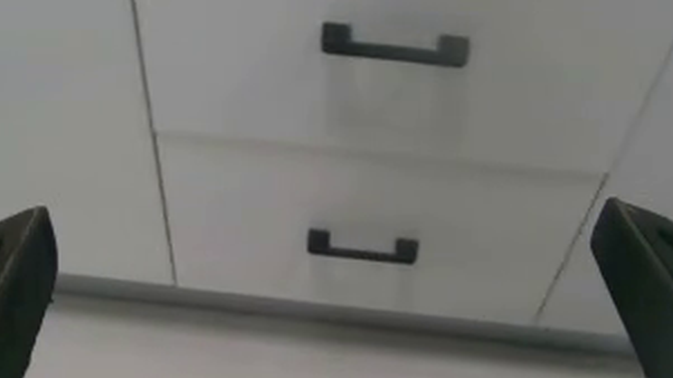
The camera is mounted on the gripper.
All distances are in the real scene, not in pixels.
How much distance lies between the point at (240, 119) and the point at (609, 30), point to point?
roughly 27.5 centimetres
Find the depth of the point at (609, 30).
Roughly 52.5 centimetres.
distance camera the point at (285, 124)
Estimated at 59.3 centimetres.
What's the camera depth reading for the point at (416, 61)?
Depth: 52.3 centimetres.
